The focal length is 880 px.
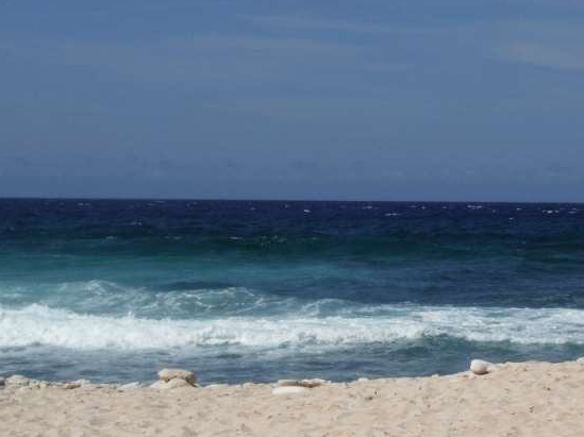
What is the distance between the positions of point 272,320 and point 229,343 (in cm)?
207

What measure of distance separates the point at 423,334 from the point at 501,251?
17.7m

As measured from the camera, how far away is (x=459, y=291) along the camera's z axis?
20.1 meters

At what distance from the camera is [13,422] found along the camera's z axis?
6.93m

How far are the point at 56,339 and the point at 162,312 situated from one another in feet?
9.95

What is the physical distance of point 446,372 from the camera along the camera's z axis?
36.8 feet

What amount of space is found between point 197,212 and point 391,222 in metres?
22.5

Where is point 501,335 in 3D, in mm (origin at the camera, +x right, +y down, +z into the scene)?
(3277, 1837, 13590)

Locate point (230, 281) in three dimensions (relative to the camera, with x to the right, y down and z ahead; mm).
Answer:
(-1480, 1533, 21843)

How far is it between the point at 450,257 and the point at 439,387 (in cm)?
2099

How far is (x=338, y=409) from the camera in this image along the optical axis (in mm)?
7108

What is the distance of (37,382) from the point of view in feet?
30.5

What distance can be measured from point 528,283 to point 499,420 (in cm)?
1584

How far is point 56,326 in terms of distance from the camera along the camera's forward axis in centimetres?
1495

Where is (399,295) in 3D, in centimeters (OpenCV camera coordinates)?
(240, 172, 1965)

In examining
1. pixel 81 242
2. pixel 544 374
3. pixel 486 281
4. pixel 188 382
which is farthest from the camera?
pixel 81 242

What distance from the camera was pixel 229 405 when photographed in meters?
7.62

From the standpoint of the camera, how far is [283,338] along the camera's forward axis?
1382 cm

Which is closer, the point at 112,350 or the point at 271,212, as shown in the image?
the point at 112,350

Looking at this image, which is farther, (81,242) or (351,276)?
(81,242)

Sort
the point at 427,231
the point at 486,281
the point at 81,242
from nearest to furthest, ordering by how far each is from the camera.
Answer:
1. the point at 486,281
2. the point at 81,242
3. the point at 427,231

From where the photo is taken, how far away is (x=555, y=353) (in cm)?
1210

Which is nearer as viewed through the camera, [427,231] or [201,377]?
[201,377]
